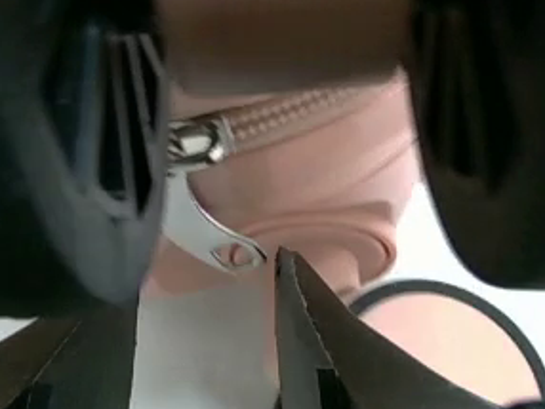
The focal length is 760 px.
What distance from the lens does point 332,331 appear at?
0.334 ft

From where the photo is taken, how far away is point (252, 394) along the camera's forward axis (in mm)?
214

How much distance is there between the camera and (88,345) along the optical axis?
0.326 ft

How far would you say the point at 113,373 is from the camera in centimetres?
11.6

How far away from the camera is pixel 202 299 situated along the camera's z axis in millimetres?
230

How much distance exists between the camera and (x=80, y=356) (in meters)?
0.095

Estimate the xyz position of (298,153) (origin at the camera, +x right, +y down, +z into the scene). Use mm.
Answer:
(5, -10, 141)

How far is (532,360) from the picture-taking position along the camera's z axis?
20.0cm

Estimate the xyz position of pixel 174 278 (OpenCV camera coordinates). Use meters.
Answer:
(-0.029, 0.022, 0.223)

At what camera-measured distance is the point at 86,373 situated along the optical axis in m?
0.097

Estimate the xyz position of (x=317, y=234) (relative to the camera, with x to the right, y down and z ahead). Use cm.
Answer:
(1.0, 0.7, 16.9)

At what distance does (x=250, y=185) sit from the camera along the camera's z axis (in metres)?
0.146
